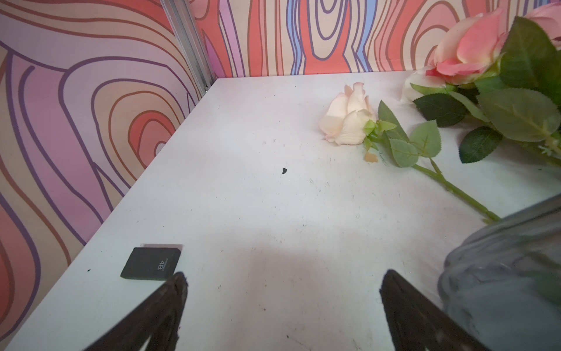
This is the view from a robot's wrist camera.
<question>With 6.1 centimeters more along my pointing direction, would I still be short of the cream rose at x=349, y=118?</question>
<answer>Yes</answer>
<question>State the gripper-frame displacement from the fingertips to the grey vase at x=500, y=273. A rough figure will do.</question>
<answer>10 centimeters right, 1 centimeter up, 0 centimeters back</answer>
<question>What lateral and vertical jog brings the TCP onto the line toward the cream rose at x=349, y=118? A rough figure will do.</question>
<answer>7 centimeters right, 4 centimeters up</answer>
